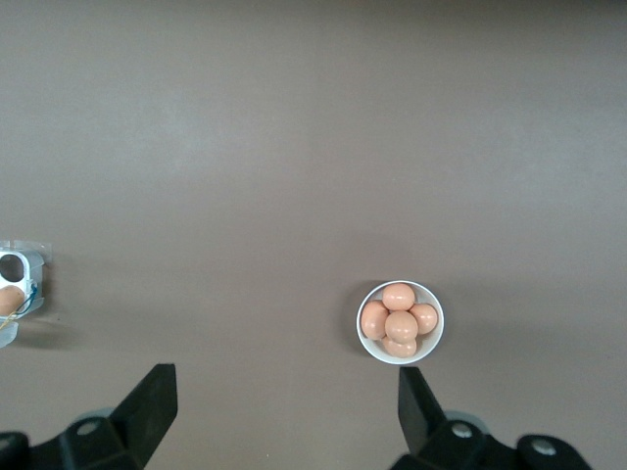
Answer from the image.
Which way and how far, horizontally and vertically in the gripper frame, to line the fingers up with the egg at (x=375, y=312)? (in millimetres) right by 95 millimetres, down by 84 millimetres
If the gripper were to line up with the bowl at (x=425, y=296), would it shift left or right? right
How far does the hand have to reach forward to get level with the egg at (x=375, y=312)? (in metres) 0.344 metres
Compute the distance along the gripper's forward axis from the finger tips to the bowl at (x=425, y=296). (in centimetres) 35.8 centimetres
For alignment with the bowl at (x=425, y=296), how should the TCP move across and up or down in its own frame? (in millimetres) right by 168 millimetres, down by 66 millimetres
